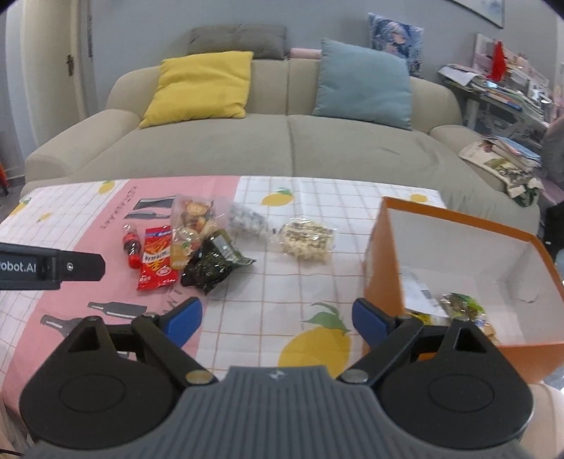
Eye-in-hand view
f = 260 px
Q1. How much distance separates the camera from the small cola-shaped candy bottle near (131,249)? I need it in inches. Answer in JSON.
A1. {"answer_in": 14.3}

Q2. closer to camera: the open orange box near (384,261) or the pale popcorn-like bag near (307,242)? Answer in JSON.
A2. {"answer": "open orange box"}

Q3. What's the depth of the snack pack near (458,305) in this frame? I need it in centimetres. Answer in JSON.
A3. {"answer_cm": 28.6}

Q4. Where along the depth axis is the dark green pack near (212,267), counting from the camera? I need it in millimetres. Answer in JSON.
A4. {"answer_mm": 341}

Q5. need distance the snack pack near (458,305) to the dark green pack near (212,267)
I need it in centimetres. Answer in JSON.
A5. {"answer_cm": 33.9}

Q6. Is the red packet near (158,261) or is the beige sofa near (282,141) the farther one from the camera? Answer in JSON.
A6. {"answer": "beige sofa"}

